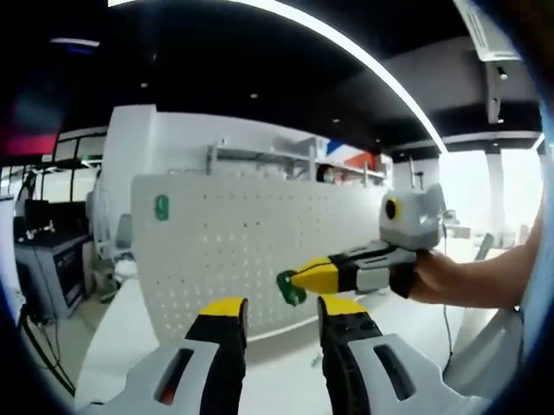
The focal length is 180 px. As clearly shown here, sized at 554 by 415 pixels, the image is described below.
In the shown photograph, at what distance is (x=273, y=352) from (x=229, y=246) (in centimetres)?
25.4

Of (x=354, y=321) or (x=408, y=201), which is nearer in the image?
(x=354, y=321)

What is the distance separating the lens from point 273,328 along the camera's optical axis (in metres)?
0.384

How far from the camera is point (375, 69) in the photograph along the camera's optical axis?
4.415ft

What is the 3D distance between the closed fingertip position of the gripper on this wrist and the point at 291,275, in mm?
63

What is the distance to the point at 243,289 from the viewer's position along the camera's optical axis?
0.347m

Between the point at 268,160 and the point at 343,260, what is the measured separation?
2.816 meters

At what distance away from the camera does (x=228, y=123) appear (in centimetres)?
267.2

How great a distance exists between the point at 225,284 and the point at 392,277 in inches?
11.57

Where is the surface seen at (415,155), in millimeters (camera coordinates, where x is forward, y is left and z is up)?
(4073, -3910, 1628)

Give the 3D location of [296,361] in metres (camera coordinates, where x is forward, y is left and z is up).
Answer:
(0.283, -0.034, -0.309)

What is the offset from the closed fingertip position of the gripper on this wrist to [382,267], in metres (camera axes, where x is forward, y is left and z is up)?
(0.024, -0.099, -0.002)

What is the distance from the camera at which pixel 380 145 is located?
391.3 cm

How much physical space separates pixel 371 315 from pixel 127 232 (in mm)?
2292

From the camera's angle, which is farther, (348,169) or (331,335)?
(348,169)

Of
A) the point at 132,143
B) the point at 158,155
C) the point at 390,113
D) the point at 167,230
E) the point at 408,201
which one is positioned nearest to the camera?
the point at 408,201

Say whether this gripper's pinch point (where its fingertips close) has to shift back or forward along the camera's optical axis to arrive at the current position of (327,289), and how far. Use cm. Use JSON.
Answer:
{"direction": "forward", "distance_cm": 3.8}

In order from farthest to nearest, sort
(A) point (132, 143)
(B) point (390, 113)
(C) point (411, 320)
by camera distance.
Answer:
(B) point (390, 113) → (A) point (132, 143) → (C) point (411, 320)

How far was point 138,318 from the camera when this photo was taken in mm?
341

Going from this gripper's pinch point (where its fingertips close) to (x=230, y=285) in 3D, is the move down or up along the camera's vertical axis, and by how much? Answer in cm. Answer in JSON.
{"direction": "down", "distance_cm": 9.6}

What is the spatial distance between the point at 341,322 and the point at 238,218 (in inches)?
11.29

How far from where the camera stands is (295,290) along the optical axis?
0.180m

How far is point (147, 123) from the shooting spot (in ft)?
6.150

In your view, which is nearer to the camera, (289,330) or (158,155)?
(289,330)

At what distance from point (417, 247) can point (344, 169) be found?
3.483m

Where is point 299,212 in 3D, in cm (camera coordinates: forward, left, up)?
(40.6, -4.3, -0.2)

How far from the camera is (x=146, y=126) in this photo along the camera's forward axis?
1876 mm
